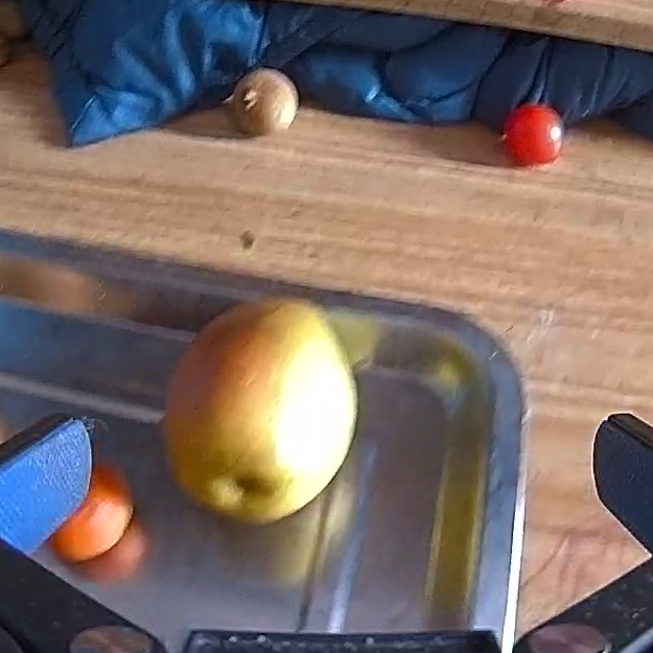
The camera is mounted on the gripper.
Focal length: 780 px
Taking max over x of the image's centre point and the steel tray at (479, 349), which would be picked, the object or the centre?

the object

If a scanner moves across this frame left to right, which of the cherry tomato at (531, 135) or the green-yellow pear gets scanned earlier?

the green-yellow pear

If the green-yellow pear and the cherry tomato at (531, 135) were swept leftward together in the camera's view, which of the cherry tomato at (531, 135) or the green-yellow pear would be at the back, liable to be bumped from behind?

the cherry tomato

